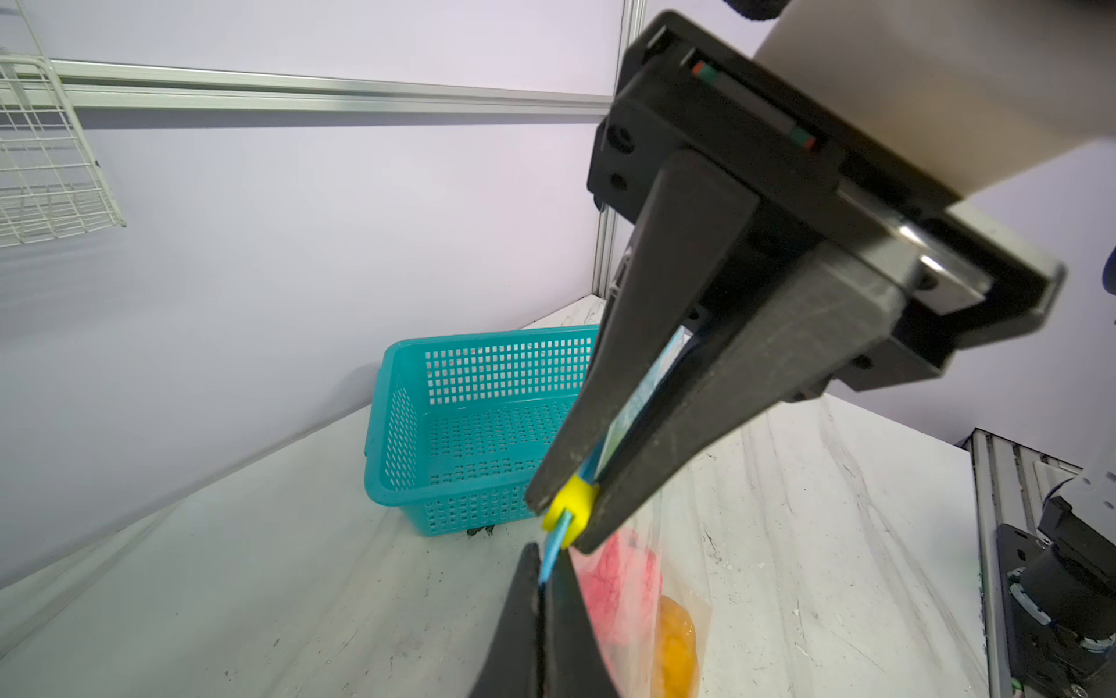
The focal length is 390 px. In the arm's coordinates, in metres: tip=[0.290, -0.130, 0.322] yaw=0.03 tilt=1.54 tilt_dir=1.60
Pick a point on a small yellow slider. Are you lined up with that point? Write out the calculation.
Small yellow slider: pixel (570, 505)
Spot straight below the gripper: (544, 570)
Offset right in the image ≈ 0.005 m
Offset up in the image ≈ 0.003 m
Image right, in the arm's axes = (cos(yaw), sin(yaw)) = (cos(0.03), sin(0.03)) = (1.000, 0.030)
Image up, in the arm's axes = (-sin(yaw), cos(yaw)) = (-0.030, 1.000)
Move = offset right * image right + offset up * image up = 0.005 * (1.000, 0.030) + 0.003 * (-0.030, 1.000) = (0.005, 0.003) m
New position = tip + move = (0.290, -0.130) + (0.005, 0.003) = (0.295, -0.127) m
Distance to move = sqrt(0.005^2 + 0.003^2) = 0.006 m
Lined up (within 0.02 m)? 0.006 < 0.02, so yes
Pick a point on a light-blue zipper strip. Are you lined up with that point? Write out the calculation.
Light-blue zipper strip: pixel (551, 556)
Spot straight below the gripper: (544, 570)
Offset right in the image ≈ 0.001 m
Offset up in the image ≈ -0.004 m
Image right, in the arm's axes = (cos(yaw), sin(yaw)) = (cos(0.03), sin(0.03)) = (1.000, 0.030)
Image up, in the arm's axes = (-sin(yaw), cos(yaw)) = (-0.030, 1.000)
Move = offset right * image right + offset up * image up = 0.001 * (1.000, 0.030) + (-0.004) * (-0.030, 1.000) = (0.001, -0.004) m
New position = tip + move = (0.290, -0.130) + (0.001, -0.004) = (0.291, -0.134) m
Distance to move = sqrt(0.001^2 + (-0.004)^2) = 0.004 m
Lined up (within 0.02 m)? 0.004 < 0.02, so yes
